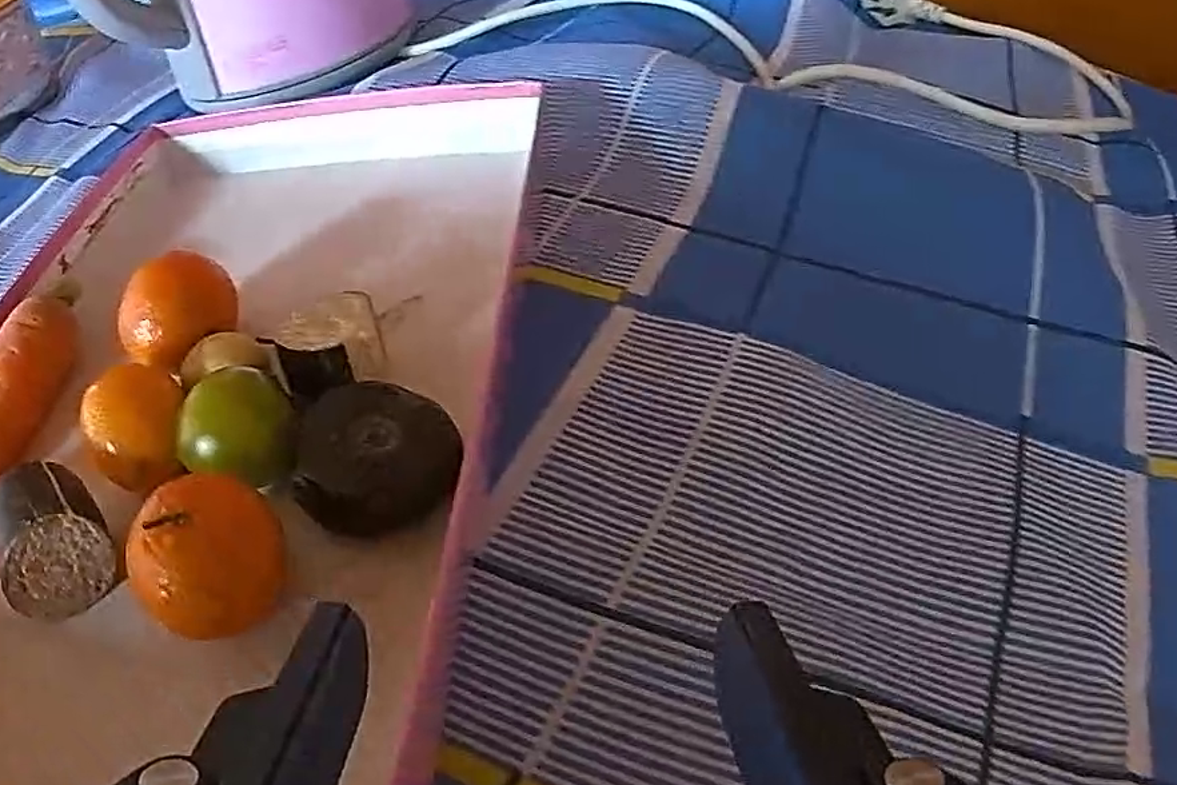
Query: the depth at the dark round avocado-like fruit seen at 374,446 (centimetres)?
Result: 19.1
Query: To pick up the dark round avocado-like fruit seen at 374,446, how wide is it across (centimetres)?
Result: 4.0
